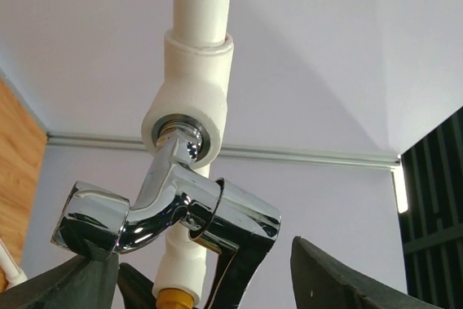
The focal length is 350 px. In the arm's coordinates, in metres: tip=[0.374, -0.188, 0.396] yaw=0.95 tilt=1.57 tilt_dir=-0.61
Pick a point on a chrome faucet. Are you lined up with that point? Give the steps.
Chrome faucet: pixel (168, 211)
Going straight down, the gripper lands: left of the picture
Gap right in the picture ~ 0.027 m
Gap up in the picture ~ 0.007 m
Picture right, in the arm's axes = (cos(yaw), sin(yaw)) = (cos(0.95), sin(0.95)) = (0.582, 0.813)
Picture up, in the arm's axes = (-sin(yaw), cos(yaw)) = (-0.813, 0.582)
Move = gap right * picture right + gap up * picture up = 0.027 * (0.582, 0.813) + 0.007 * (-0.813, 0.582) = (0.010, 0.026) m
New position = tip + move = (0.374, -0.188) + (0.010, 0.026) = (0.384, -0.162) m
Distance to move = sqrt(0.010**2 + 0.026**2) = 0.028 m
Lined up (within 0.02 m)? 0.028 >= 0.02, so no
